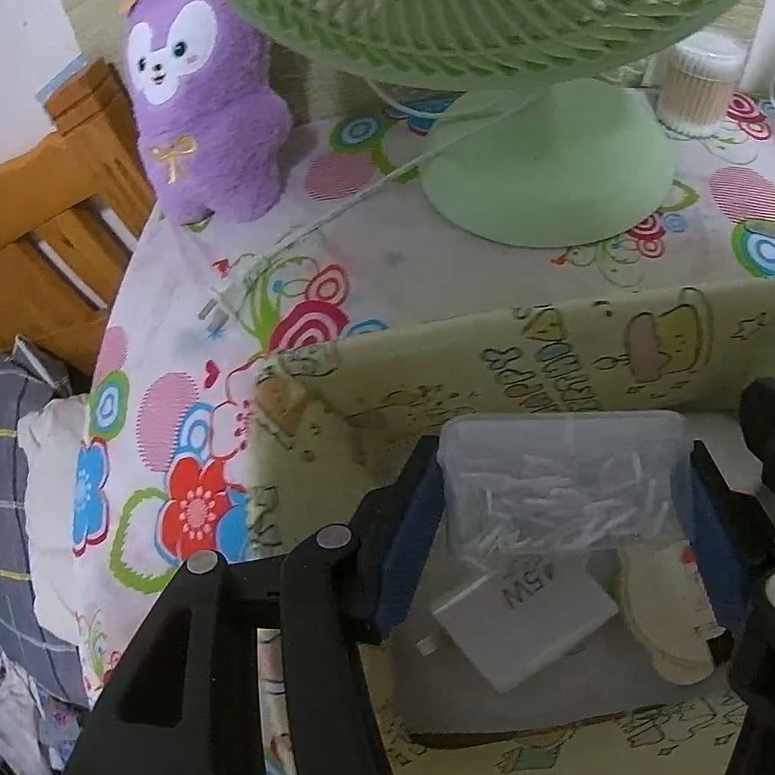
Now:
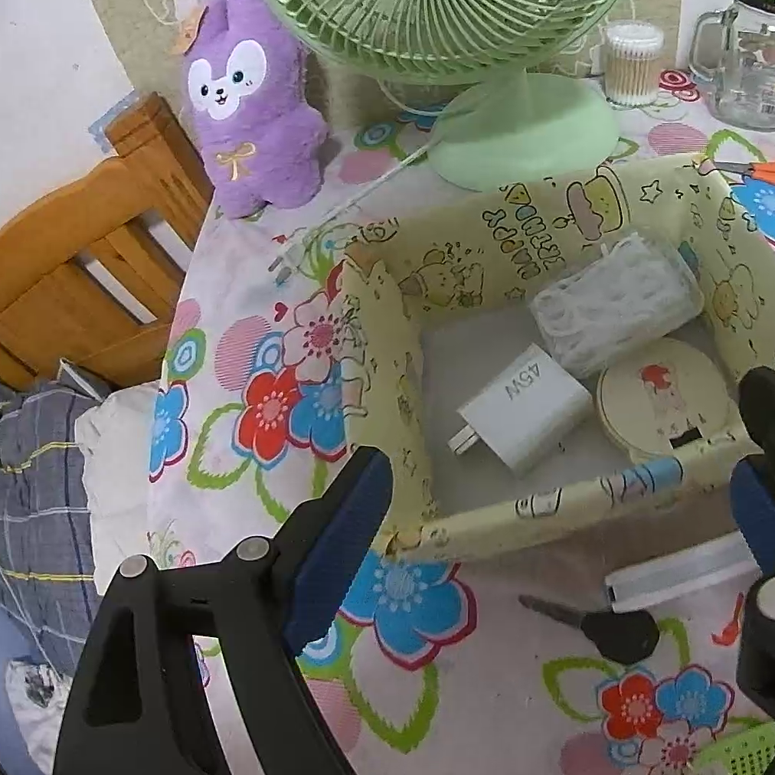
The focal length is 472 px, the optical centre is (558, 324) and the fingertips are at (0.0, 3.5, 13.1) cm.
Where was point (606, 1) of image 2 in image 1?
[721, 0]
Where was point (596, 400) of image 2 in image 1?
[620, 598]
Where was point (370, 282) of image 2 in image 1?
[296, 442]
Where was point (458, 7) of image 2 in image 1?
out of view
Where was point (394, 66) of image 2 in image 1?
[366, 57]
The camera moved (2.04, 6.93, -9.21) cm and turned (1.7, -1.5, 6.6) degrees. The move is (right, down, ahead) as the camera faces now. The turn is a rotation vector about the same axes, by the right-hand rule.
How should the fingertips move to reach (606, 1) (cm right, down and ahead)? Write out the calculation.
In image 1: (721, 0)
Lens distortion: too large to triangulate
Depth by eye ≈ 22.9 cm
Right of the camera ≈ 2.9 cm
Down from the camera ≈ -19.0 cm
From the fingertips = (right, down, depth) − fingertips = (2.9, -19.0, 22.9) − (0.0, 3.5, 13.1) = (2.9, -22.5, 9.8) cm
Would the fingertips close on that exact spot? no
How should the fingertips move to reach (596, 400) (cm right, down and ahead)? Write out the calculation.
In image 1: (620, 598)
Lens distortion: too large to triangulate
Depth by eye ≈ 24.8 cm
Right of the camera = (x − centre x) × depth ÷ focal length = (596 − 558) × 24.8 ÷ 472 = 2.0 cm
Down from the camera = (y − centre y) × depth ÷ focal length = (400 − 324) × 24.8 ÷ 472 = 4.0 cm
From the fingertips = (right, down, depth) − fingertips = (2.0, 4.0, 24.8) − (0.0, 3.5, 13.1) = (2.0, 0.5, 11.7) cm
Would the fingertips close on that exact spot? no
